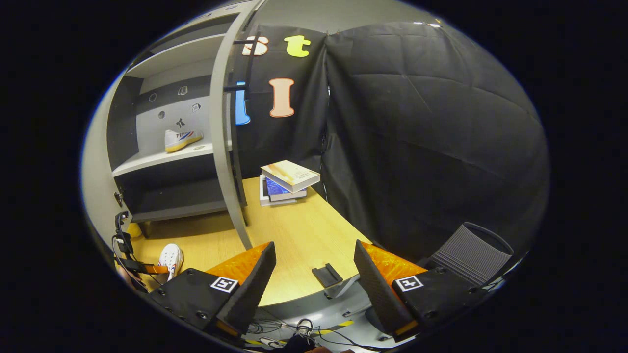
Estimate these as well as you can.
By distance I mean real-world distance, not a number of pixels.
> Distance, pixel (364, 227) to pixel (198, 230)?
Around 35.3 in, point to point.
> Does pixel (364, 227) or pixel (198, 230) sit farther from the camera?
pixel (364, 227)
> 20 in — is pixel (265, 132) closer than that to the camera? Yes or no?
no
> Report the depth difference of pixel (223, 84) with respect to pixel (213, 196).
Roughly -13.3 in.
